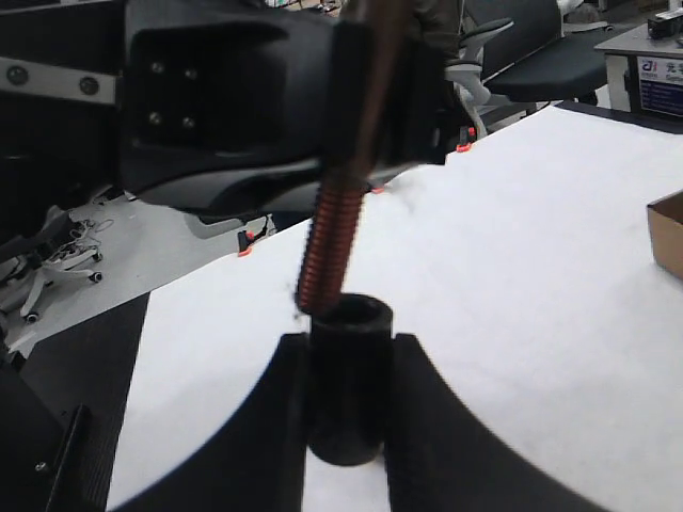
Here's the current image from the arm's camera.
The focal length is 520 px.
From the viewpoint of this photo, pixel (x=569, y=388) is 32 cm away.
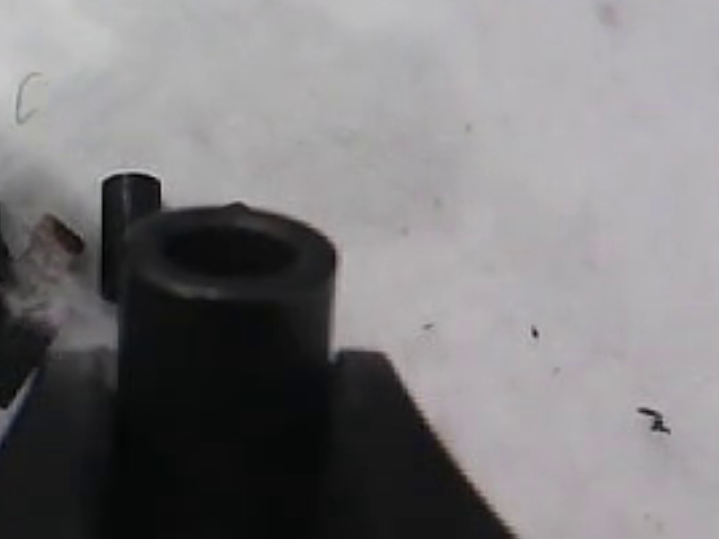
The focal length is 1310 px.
From the viewpoint of this photo, pixel (x=564, y=170) is 38 cm away.
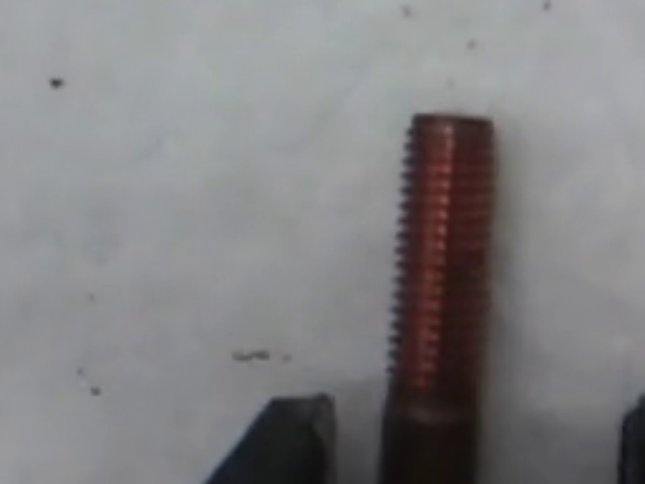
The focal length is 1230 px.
From the viewpoint of this photo, pixel (x=565, y=69) is 12 cm away.
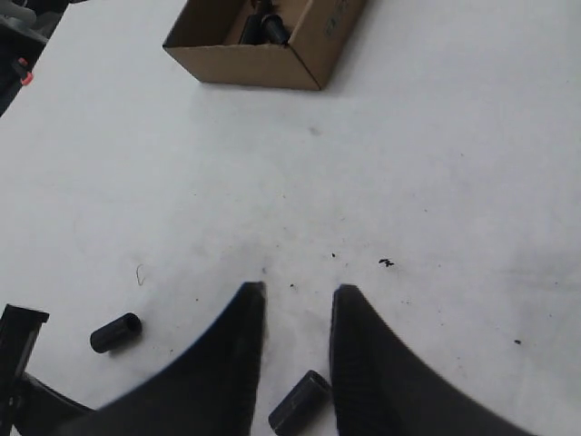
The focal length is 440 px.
From the viewpoint of this photo, pixel (x=333, y=157) is 31 cm away.
